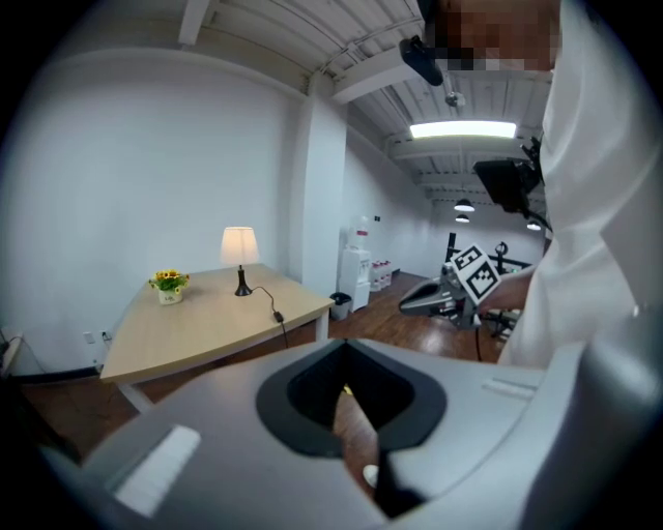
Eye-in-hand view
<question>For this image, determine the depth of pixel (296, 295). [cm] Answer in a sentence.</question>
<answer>From the lens, pixel (296, 295) is about 83.1 cm away.</answer>
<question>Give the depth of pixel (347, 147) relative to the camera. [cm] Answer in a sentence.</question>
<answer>The camera is separated from pixel (347, 147) by 188.1 cm.</answer>
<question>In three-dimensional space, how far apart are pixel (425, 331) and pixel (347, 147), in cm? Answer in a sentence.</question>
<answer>The 3D distance between pixel (425, 331) and pixel (347, 147) comes to 258.3 cm.</answer>
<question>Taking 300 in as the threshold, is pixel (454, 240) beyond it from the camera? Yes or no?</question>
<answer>no</answer>
